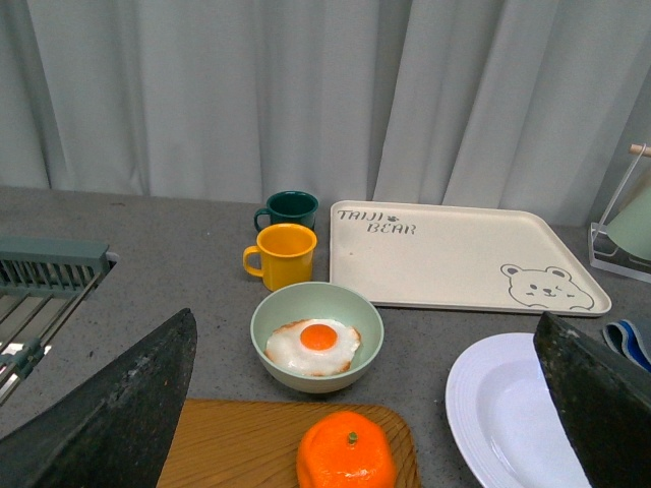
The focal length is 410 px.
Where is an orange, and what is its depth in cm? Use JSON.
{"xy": [344, 451], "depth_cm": 29.1}
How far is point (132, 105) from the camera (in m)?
0.67
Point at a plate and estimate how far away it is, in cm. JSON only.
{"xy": [505, 424], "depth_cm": 38.8}
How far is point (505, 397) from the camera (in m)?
0.41
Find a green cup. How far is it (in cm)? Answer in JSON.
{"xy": [288, 207], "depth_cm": 62.5}
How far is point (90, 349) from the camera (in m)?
0.45
